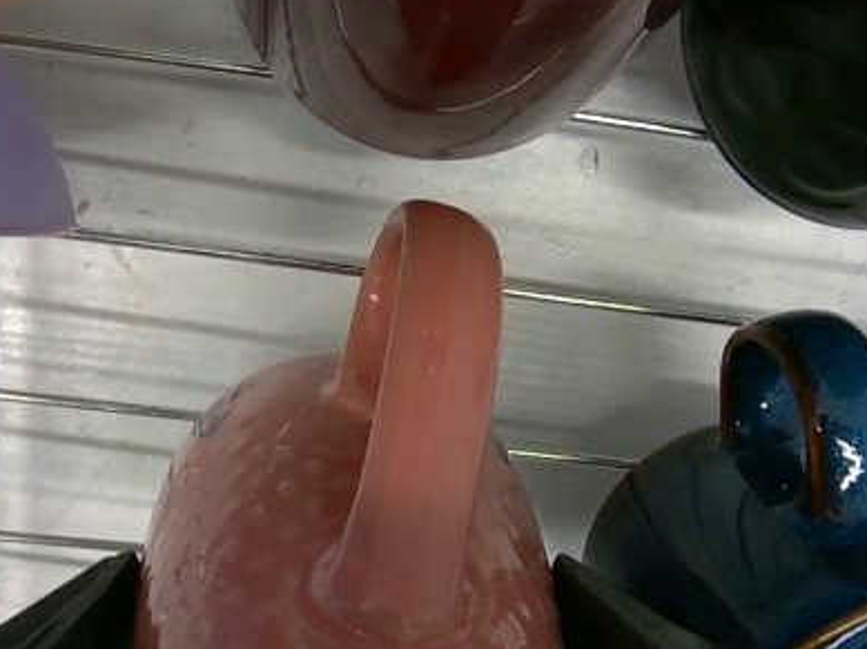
Where along the depth axis is the blue cup @ <778, 531>, counting from the camera (millimeters)?
126mm
How big is the sideways gap from the hand to the blue cup @ <778, 531>, and which way (millimeters)?
64mm to the right
